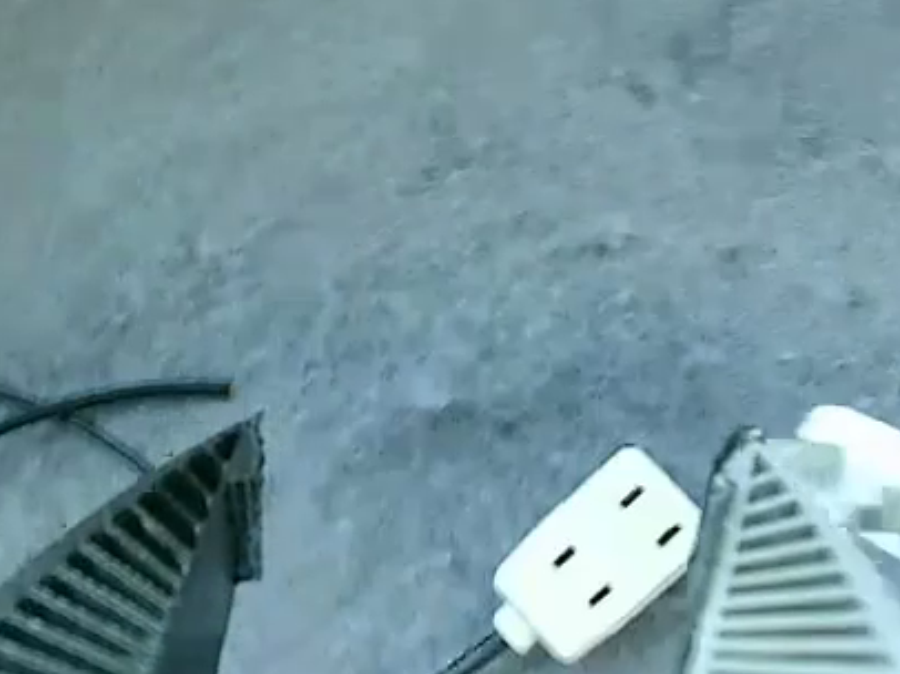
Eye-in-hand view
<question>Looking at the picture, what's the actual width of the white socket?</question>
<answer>Just about 1.2in.</answer>
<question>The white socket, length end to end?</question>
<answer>Around 2.2in long.</answer>
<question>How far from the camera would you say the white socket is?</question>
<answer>Somewhere near 9.4in.</answer>
